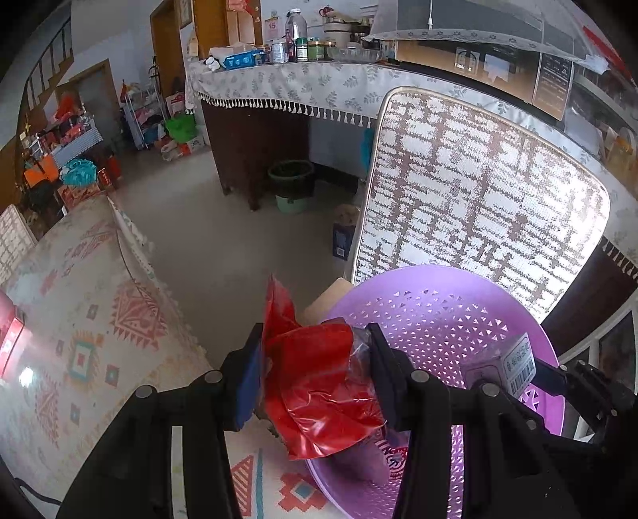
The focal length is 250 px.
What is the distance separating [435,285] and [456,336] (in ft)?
0.262

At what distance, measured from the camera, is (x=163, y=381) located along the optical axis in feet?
0.474

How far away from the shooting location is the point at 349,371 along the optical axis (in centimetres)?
9.6

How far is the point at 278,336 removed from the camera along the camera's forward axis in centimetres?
10.1

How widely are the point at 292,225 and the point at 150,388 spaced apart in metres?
1.367

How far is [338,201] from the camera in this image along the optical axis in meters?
1.523

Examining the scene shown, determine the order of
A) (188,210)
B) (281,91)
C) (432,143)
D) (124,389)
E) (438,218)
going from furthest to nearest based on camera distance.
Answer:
1. (188,210)
2. (281,91)
3. (438,218)
4. (432,143)
5. (124,389)

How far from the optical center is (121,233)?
0.277 m

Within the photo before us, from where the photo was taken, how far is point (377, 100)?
1.878 feet

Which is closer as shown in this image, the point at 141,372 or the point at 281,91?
the point at 141,372

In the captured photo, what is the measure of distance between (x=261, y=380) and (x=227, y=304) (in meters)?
1.085

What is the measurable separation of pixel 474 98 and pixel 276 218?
4.052 feet

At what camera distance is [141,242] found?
49.1 centimetres

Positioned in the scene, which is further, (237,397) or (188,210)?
(188,210)

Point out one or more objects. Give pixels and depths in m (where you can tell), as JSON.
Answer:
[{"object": "crumpled red plastic bag", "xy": [319, 383], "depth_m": 0.092}, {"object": "patterned cloth", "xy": [80, 319]}]

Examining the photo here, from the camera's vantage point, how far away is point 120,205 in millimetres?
1743

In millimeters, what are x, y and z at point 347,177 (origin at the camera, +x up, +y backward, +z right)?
(586, -1553, 196)

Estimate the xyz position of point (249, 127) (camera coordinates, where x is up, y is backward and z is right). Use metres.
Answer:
(0.734, -1.123, -0.363)
